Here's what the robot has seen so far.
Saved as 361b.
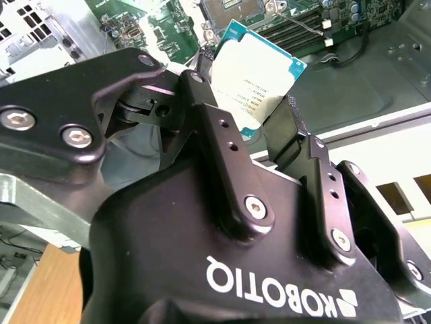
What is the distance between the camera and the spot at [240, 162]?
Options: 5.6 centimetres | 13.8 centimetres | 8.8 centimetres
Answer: 8.8 centimetres
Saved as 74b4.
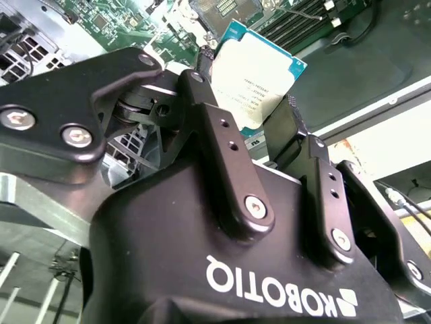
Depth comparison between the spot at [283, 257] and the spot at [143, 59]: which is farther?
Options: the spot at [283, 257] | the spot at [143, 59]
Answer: the spot at [143, 59]
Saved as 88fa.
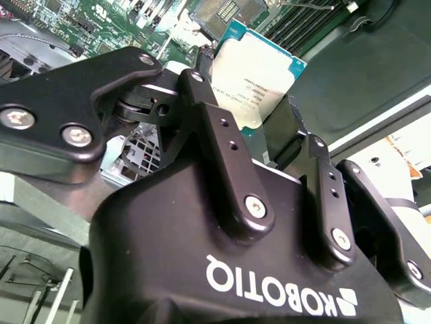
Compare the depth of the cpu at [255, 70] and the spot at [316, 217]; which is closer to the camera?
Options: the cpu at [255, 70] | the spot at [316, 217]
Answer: the spot at [316, 217]
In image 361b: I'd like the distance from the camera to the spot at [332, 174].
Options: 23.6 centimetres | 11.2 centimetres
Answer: 11.2 centimetres
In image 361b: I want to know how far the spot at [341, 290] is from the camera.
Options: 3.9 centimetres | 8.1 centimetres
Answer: 8.1 centimetres
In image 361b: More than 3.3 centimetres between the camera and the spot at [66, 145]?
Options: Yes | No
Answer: Yes
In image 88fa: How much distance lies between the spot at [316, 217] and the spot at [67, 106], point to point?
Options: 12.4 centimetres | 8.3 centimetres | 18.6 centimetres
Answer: 8.3 centimetres
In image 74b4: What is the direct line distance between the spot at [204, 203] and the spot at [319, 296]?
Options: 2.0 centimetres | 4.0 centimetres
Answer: 4.0 centimetres
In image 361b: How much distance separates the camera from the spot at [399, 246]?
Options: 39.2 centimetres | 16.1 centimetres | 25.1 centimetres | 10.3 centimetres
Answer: 10.3 centimetres
